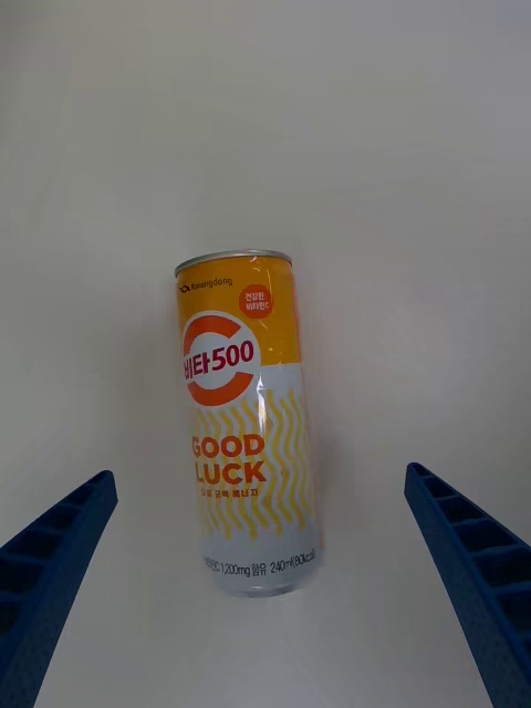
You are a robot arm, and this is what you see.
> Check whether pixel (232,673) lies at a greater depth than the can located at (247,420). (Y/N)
Y
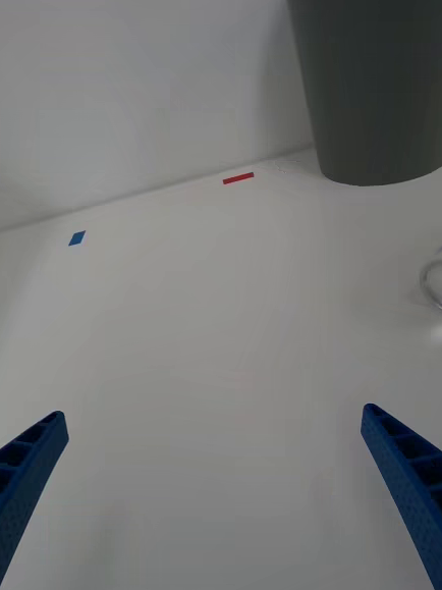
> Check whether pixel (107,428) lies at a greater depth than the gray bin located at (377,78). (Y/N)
N
